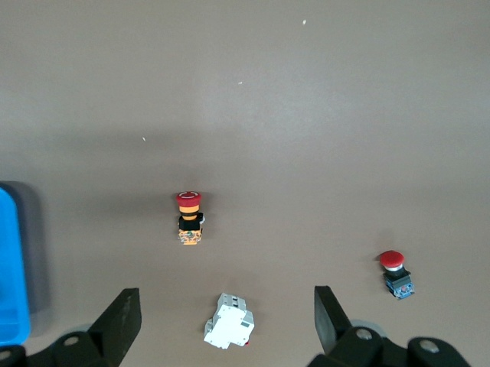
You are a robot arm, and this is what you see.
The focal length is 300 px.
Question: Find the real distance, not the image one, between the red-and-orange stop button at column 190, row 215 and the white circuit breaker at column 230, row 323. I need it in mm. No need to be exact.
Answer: 192 mm

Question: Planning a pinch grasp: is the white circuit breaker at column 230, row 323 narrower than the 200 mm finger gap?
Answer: yes

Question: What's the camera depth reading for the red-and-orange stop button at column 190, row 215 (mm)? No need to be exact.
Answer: 448 mm

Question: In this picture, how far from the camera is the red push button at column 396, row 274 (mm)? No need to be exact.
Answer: 500 mm

